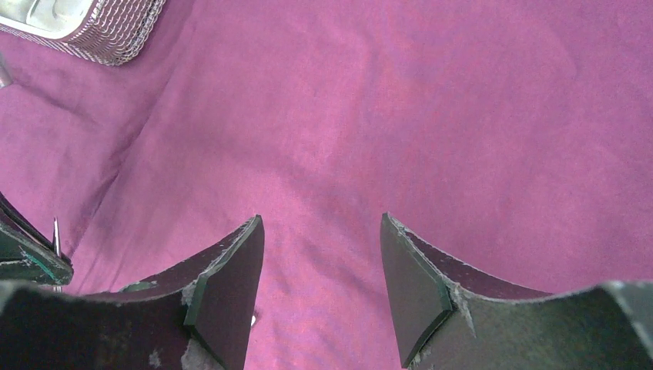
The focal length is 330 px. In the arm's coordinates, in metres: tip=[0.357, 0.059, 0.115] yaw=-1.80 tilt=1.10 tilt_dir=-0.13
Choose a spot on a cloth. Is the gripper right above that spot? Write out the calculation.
Cloth: pixel (452, 113)
Where the gripper would land: (349, 235)
Offset right in the picture: about 0.079 m
Offset up in the picture: about 0.089 m
Picture right, in the arm's axes = (cos(yaw), sin(yaw)) = (cos(-1.80), sin(-1.80)) = (-0.227, -0.974)
Picture up, in the arm's axes = (-sin(yaw), cos(yaw)) = (0.974, -0.227)
Move = offset right * picture right + offset up * picture up = 0.079 * (-0.227, -0.974) + 0.089 * (0.974, -0.227) = (0.069, -0.097) m
Target = tip + move = (0.357, 0.059) + (0.069, -0.097) = (0.426, -0.038) m
Length of the move = sqrt(0.069^2 + (-0.097)^2) = 0.119 m
Lined up (within 0.02 m)? 0.119 >= 0.02, so no
